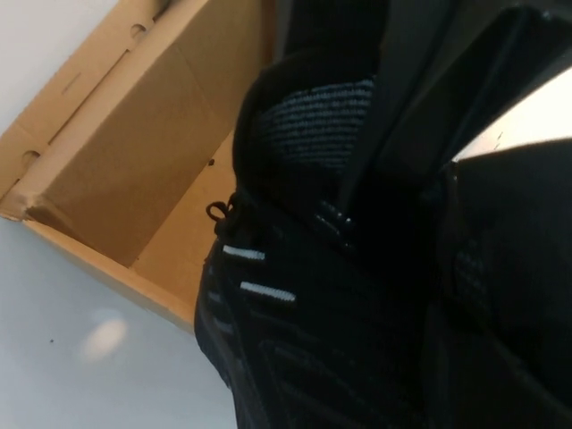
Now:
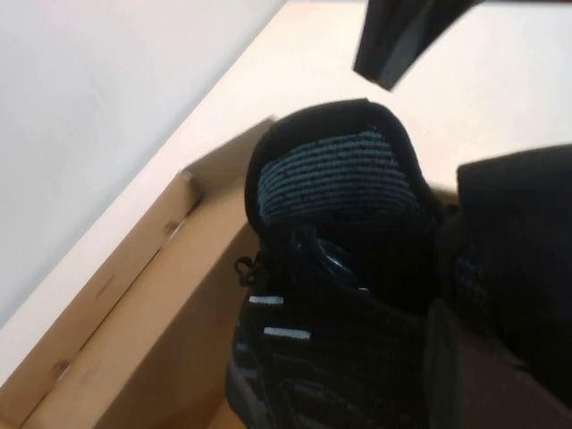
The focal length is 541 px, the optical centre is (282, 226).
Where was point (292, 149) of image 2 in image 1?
moved
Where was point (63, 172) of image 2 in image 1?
out of view
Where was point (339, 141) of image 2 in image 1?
moved
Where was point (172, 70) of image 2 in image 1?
out of view
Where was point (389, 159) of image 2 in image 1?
moved
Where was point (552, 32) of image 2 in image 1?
out of view
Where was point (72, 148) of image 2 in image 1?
out of view
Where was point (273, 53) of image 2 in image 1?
out of view
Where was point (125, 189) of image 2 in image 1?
out of view
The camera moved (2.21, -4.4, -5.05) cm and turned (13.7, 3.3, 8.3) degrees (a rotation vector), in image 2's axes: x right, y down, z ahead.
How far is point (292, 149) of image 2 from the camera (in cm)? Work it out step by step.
In image 1: it moved, so can't triangulate
Depth ≈ 16.8 cm
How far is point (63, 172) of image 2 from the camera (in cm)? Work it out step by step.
In image 1: out of view, so can't triangulate
Depth ≈ 69.0 cm
